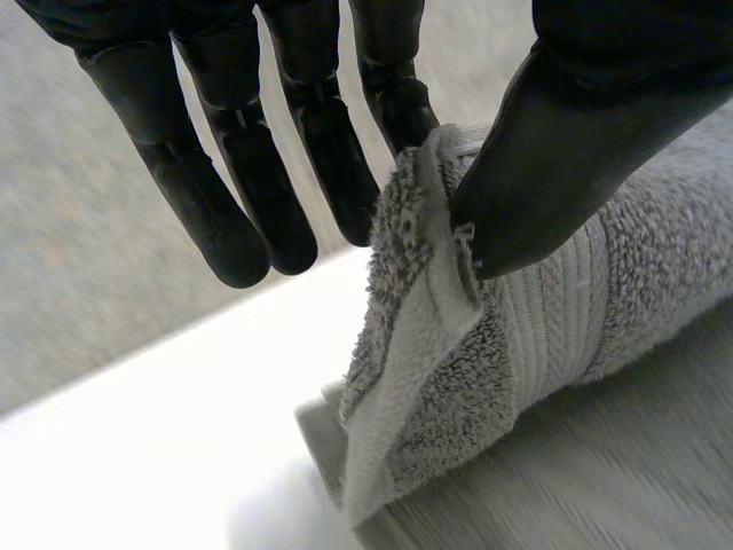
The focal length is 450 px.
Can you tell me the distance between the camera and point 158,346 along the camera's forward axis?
0.566 metres

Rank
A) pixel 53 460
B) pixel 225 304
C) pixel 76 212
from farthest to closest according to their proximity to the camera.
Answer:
pixel 225 304 > pixel 76 212 > pixel 53 460

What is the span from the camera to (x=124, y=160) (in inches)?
20.98

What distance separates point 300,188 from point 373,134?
13.7 cm

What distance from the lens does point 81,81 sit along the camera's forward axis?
1.647 ft

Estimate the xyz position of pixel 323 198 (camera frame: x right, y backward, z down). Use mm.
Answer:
(-63, -642, -114)

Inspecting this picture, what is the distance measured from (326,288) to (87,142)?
0.323 meters

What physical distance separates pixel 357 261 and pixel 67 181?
0.355 meters

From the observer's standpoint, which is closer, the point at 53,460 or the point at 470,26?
the point at 53,460

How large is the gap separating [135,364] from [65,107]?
304 mm

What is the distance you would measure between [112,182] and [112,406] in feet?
0.856

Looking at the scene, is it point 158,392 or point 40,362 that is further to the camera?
point 40,362

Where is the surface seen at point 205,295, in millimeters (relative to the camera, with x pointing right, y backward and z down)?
(-216, -599, 22)

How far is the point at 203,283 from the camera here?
59.5cm

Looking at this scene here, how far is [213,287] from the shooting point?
60.1cm

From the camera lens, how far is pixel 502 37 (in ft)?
2.363

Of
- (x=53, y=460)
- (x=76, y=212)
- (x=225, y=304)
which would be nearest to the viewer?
(x=53, y=460)

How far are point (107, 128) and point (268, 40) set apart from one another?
0.228 m

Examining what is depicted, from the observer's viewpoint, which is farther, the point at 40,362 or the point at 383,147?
the point at 383,147

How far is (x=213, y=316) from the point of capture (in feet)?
1.968

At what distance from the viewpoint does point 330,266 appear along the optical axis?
62.3 cm

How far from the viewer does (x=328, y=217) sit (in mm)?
651

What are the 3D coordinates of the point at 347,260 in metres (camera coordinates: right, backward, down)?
(-0.028, -0.618, -0.025)
